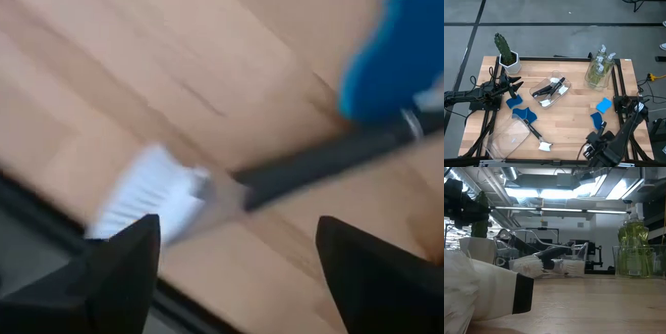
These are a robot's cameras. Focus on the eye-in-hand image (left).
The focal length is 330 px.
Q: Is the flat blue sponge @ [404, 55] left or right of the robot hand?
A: right
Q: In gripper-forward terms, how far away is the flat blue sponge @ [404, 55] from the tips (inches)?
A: 6.2 inches
